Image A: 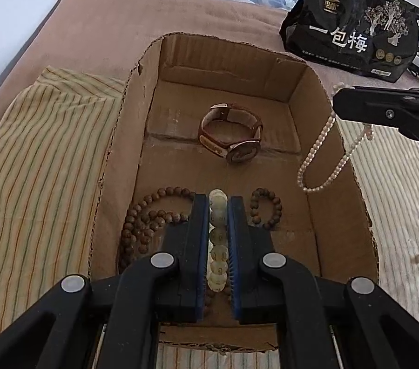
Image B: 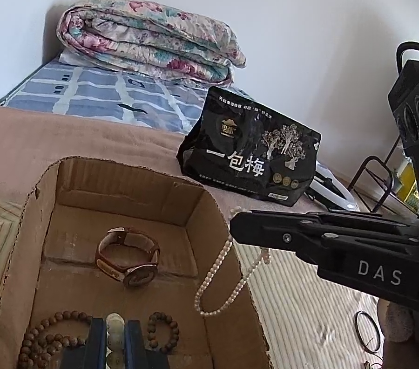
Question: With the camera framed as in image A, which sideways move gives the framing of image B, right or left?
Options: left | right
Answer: right

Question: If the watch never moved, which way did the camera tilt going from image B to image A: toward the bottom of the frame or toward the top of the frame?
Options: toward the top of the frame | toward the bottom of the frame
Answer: toward the bottom of the frame

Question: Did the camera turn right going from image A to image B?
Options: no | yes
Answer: yes

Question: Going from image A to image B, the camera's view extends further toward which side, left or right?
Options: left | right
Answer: right

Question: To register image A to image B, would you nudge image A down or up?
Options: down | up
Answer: down

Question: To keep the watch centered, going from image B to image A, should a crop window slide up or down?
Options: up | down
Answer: up

